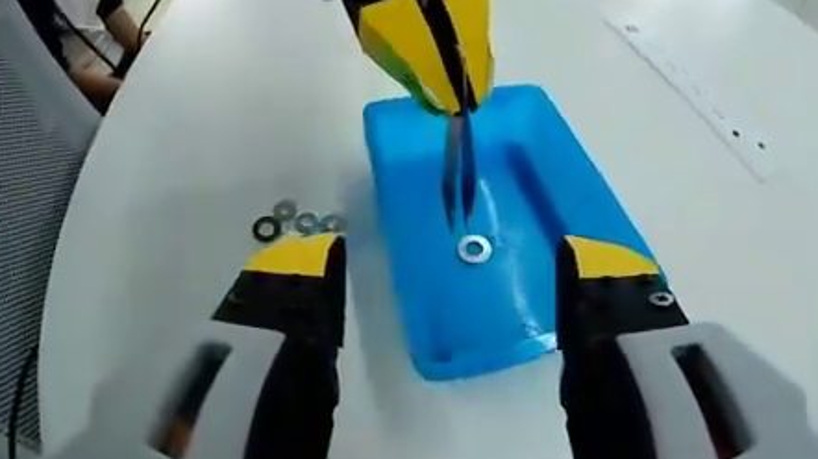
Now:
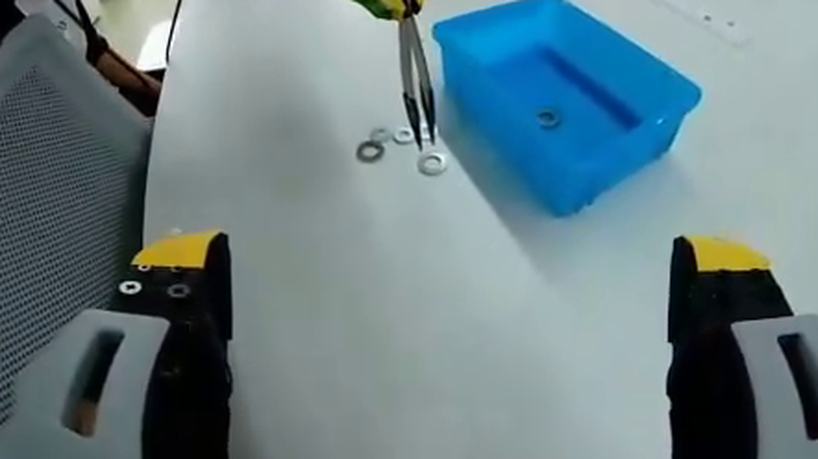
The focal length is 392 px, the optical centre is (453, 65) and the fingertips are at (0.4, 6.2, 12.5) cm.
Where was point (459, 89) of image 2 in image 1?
[379, 186]
